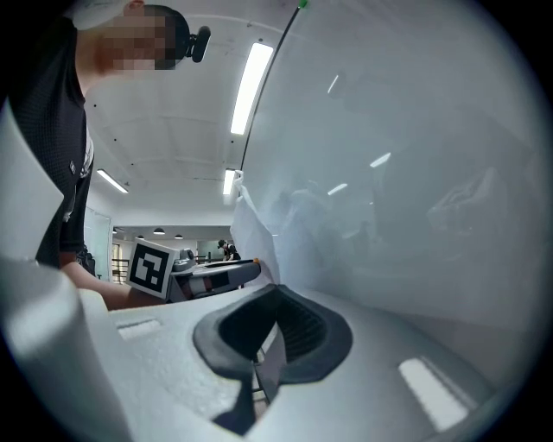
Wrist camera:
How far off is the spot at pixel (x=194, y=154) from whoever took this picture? About 298.8 cm from the camera.
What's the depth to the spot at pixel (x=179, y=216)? 402.4 cm from the camera.
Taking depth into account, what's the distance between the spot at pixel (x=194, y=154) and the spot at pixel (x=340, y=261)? About 409.9 cm, straight-line.
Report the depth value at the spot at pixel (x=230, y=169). 258.2 cm or so.
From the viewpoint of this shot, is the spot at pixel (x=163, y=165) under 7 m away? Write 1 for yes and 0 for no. 1
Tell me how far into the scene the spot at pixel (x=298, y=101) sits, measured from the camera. The spot at pixel (x=298, y=101) sits about 14.0 cm away.
